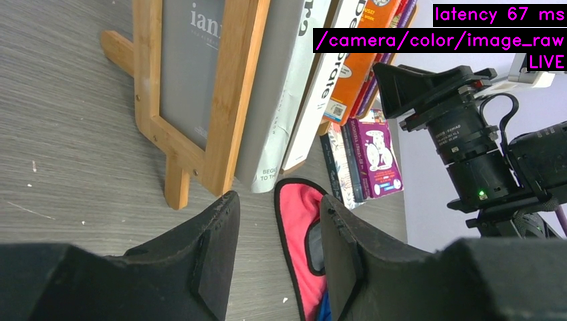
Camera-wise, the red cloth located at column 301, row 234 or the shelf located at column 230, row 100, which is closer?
The shelf.

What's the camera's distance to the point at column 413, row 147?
90.9 centimeters.

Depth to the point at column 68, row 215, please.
27.5 centimeters.

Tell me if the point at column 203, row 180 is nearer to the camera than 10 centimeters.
No.

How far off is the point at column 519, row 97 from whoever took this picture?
74.8 centimeters.

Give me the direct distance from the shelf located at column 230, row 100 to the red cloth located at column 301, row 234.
33.5 centimeters.

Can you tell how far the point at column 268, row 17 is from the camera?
19.4 centimeters.

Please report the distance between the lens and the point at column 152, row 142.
34.7 centimeters.

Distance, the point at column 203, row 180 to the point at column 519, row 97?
85.7 centimeters.

